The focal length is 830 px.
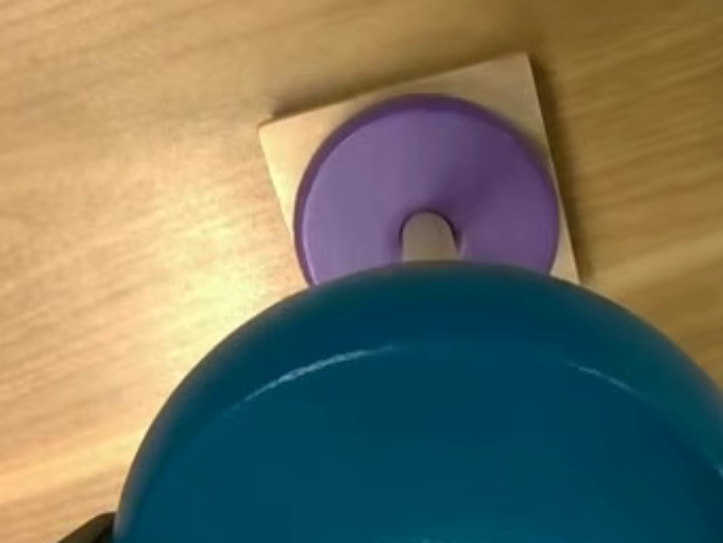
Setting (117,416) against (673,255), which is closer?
(673,255)

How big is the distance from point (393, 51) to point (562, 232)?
7.8 cm

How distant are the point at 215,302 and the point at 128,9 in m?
0.098

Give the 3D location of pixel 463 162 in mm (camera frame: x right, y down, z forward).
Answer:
(29, -31, 237)

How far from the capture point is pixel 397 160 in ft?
0.778

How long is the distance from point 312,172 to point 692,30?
0.128 m

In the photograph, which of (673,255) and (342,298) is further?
(673,255)

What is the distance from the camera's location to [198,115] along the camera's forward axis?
27.1 centimetres

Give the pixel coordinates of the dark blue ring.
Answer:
(439, 395)

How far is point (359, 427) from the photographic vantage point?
7.2 centimetres

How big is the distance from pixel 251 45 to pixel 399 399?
0.697ft

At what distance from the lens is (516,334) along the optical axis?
71mm

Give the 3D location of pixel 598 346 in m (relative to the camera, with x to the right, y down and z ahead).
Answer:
(0.021, 0.007, 0.072)

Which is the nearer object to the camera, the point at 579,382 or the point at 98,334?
the point at 579,382

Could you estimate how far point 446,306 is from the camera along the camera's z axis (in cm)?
7.4

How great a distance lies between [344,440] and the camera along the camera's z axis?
0.073 m

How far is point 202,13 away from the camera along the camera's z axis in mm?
262

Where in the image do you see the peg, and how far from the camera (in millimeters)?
(427, 238), 226 millimeters

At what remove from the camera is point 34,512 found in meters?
0.317
